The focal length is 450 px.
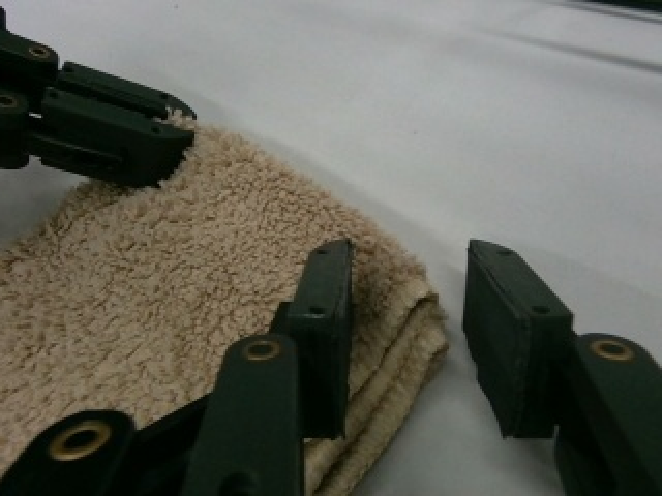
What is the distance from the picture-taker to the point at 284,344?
0.222 ft

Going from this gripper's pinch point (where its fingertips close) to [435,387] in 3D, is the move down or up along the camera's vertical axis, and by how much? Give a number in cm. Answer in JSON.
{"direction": "down", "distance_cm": 2.7}

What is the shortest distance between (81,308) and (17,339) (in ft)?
0.055

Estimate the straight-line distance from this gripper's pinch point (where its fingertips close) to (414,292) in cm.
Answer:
2.1

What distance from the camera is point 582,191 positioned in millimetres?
115

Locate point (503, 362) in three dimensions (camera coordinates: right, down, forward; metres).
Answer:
(0.029, 0.019, 0.072)

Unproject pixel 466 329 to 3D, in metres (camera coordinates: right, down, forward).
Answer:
(0.029, 0.017, 0.093)

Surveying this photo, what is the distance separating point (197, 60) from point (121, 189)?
83 mm

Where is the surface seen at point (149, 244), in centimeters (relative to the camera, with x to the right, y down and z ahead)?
(-4.9, -0.1, 12.7)

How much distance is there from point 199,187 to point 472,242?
0.082 metres

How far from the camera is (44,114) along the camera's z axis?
133 mm

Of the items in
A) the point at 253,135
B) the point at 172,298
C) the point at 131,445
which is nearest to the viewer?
the point at 131,445

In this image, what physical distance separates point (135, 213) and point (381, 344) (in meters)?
0.087

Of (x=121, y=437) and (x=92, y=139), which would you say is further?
(x=92, y=139)

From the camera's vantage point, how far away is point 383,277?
0.094 metres

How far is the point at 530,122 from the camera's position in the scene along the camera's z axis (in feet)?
0.428

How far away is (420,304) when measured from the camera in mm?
92

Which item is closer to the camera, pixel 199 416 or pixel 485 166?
pixel 199 416

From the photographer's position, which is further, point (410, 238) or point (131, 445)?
point (410, 238)

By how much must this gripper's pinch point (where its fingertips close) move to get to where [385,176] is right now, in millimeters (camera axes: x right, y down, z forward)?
(-2, -29, 27)

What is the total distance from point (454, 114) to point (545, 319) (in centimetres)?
9.4

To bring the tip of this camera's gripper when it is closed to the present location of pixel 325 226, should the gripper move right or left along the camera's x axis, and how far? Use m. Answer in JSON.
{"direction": "left", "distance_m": 0.020}

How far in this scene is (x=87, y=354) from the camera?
10.7 cm

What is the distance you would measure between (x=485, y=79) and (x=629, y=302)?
0.084 meters

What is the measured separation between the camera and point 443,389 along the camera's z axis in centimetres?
10.4

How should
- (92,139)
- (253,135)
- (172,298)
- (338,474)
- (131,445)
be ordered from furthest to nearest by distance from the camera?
(253,135)
(92,139)
(172,298)
(338,474)
(131,445)

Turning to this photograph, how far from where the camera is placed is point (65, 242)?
0.461 ft
